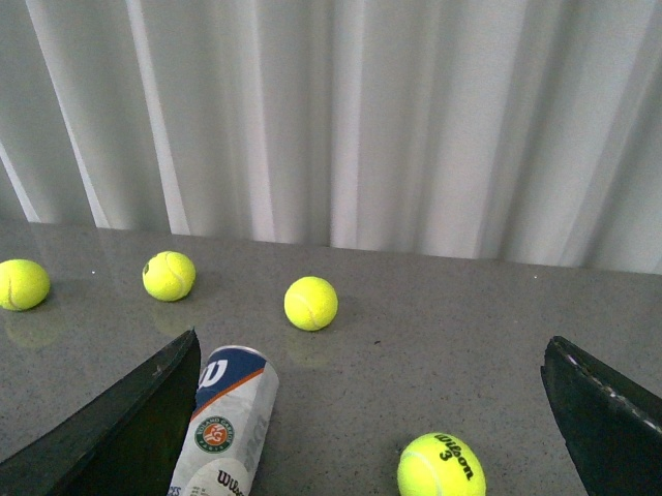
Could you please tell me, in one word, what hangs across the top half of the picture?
Curtain
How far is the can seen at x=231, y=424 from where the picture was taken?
about 327 mm
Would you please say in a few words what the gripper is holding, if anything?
Nothing, it's empty
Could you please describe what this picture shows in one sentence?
Four yellow-green tennis balls and a white and blue Wilson tube lie on a dark speckled surface in front of a pale curtain, with two black gripper fingers at the sides.
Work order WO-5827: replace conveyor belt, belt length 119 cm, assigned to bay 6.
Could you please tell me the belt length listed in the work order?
119 cm
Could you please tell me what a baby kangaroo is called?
A joey
